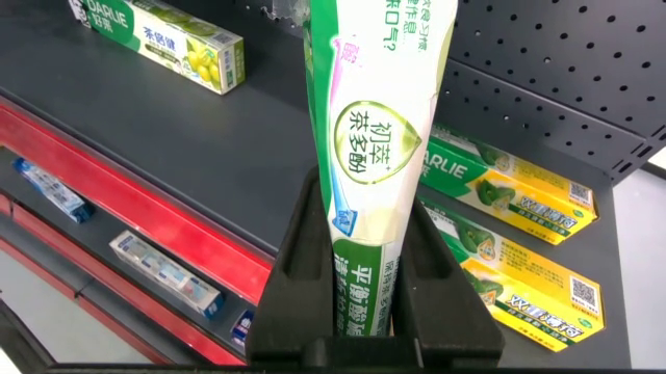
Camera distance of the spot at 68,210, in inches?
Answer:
27.6 in from the camera.
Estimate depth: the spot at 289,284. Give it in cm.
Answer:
About 7.9 cm.
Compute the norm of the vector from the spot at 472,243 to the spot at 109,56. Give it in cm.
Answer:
Around 42.2 cm.
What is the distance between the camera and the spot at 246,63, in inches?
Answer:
It's 16.0 in away.
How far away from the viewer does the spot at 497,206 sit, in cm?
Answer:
Maybe 30.3 cm.
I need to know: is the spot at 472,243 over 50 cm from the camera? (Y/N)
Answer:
N
